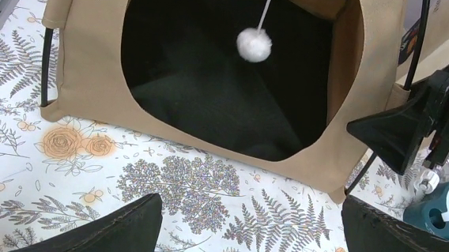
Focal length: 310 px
Q1. Planning a pinch grasp on the pom-pom: how wide is it? No need to be exact.
A1. 4 centimeters.

Q2. please estimate depth for the pom-pom
No need to be exact.
A2. 36 centimeters.

